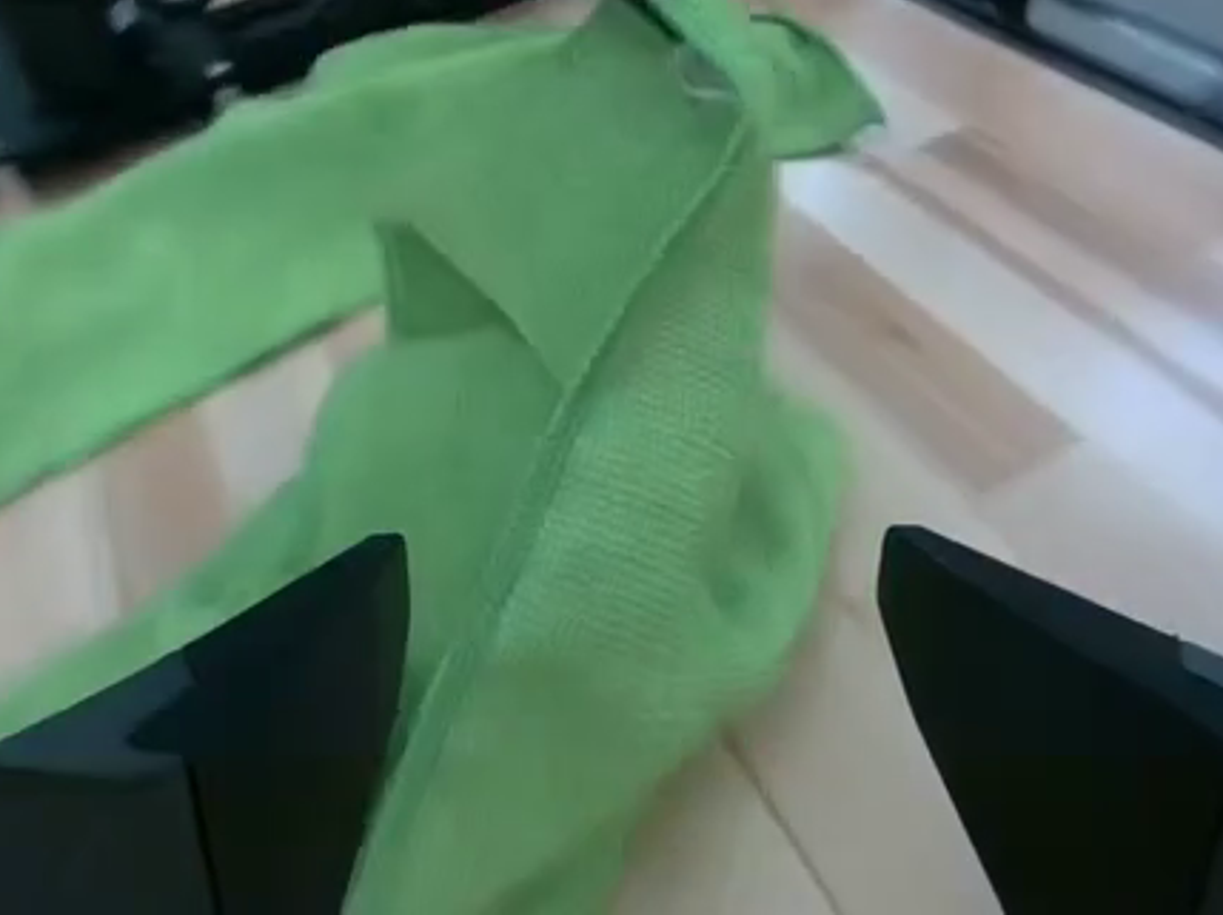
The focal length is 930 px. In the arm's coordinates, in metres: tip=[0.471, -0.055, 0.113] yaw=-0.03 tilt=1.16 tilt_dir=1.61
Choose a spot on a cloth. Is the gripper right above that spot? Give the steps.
Cloth: at (602, 460)
Going straight down, the gripper lands at: (694, 906)
Error right in the image ≈ -0.005 m
Error up in the image ≈ 0.036 m
Image right, in the arm's axes = (cos(yaw), sin(yaw)) = (cos(-0.03), sin(-0.03)) = (1.000, -0.030)
Image up, in the arm's axes = (-sin(yaw), cos(yaw)) = (0.030, 1.000)
Move = error right × image right + error up × image up = -0.005 × (1.000, -0.030) + 0.036 × (0.030, 1.000) = (-0.004, 0.036) m
Goal = tip + move = (0.471, -0.055) + (-0.004, 0.036) = (0.467, -0.019) m
Length of the move = √((-0.004)² + 0.036²) = 0.036 m
Lined up (within 0.02 m)? 0.036 ≥ 0.02, so no
